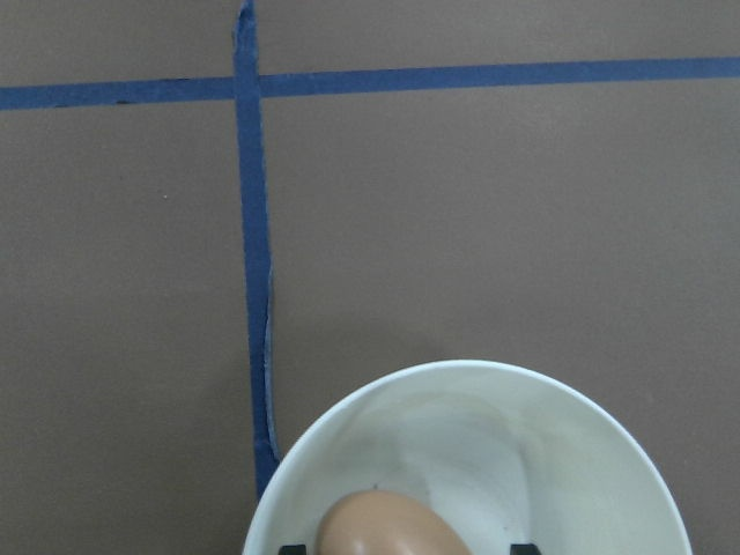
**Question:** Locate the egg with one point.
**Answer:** (386, 527)

